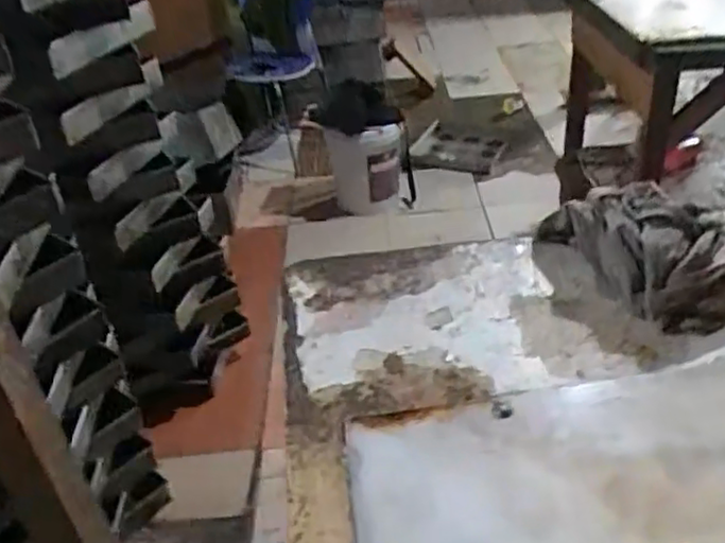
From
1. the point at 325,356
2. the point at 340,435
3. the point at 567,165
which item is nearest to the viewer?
the point at 340,435

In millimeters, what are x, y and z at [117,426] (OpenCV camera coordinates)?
(-567, 361, 1696)

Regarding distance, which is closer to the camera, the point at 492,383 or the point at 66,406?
the point at 492,383

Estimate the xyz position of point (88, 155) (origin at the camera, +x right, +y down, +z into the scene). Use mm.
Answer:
(-660, -281, 1772)

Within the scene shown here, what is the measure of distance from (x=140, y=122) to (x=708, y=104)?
146.3 centimetres

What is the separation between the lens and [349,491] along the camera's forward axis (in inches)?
27.25

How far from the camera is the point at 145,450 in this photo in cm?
176.6

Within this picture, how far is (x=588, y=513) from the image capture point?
2.095 feet

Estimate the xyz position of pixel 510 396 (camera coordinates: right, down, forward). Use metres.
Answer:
(0.162, 0.137, 0.776)

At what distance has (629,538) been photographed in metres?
0.615

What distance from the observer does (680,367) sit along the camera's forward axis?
2.630 ft

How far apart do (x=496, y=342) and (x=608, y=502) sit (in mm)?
253

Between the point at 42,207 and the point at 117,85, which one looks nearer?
the point at 42,207

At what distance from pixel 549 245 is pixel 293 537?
542 mm

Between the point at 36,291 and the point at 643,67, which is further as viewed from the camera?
the point at 643,67

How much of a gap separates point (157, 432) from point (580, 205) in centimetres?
168.4

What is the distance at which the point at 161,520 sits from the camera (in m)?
1.821

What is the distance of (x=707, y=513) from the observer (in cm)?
63.2

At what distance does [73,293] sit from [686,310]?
1201 millimetres

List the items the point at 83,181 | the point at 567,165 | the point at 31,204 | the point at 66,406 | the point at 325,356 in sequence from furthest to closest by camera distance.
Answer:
the point at 567,165
the point at 83,181
the point at 66,406
the point at 31,204
the point at 325,356

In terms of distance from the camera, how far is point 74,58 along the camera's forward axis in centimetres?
161.4

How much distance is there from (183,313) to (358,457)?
4.479 feet

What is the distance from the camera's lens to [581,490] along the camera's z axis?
662 mm
